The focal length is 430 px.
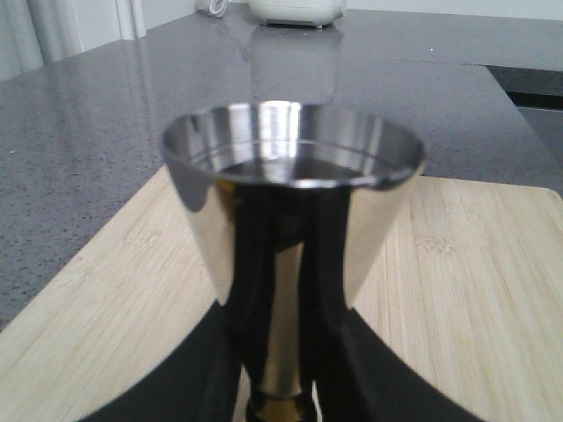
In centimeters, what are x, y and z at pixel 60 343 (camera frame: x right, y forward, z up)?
(-9.1, 18.0, -6.2)

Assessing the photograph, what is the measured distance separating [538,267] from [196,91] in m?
0.425

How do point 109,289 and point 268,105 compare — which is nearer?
point 268,105

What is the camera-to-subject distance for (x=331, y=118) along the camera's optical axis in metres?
0.108

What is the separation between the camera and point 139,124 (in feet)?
1.449

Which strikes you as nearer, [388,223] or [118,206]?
[388,223]

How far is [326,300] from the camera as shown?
0.245 feet

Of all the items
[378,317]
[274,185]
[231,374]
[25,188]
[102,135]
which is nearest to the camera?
[274,185]

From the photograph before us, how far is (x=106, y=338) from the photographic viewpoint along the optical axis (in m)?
0.183

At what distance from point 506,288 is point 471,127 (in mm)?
282

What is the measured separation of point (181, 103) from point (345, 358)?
1.515 ft

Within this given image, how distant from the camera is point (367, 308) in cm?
20.1

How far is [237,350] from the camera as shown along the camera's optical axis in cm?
8.7

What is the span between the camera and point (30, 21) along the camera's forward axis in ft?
1.943

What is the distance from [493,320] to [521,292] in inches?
1.12

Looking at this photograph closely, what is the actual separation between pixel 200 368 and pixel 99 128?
15.90 inches

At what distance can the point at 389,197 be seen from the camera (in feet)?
0.219

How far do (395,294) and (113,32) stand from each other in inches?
28.90

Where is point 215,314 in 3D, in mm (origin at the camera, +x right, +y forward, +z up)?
(-14, 91, -25)

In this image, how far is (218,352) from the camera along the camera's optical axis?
77mm

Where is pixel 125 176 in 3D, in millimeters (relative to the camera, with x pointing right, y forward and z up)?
(-124, 345, 14)

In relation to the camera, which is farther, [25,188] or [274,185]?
[25,188]

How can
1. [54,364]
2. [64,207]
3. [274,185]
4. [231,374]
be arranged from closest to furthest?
[274,185], [231,374], [54,364], [64,207]
